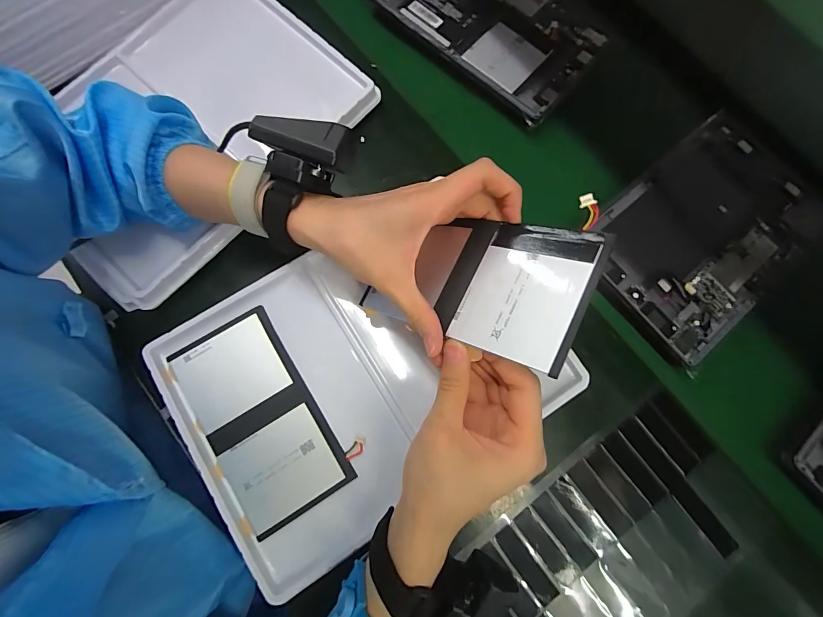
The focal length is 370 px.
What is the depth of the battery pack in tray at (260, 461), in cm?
32.1
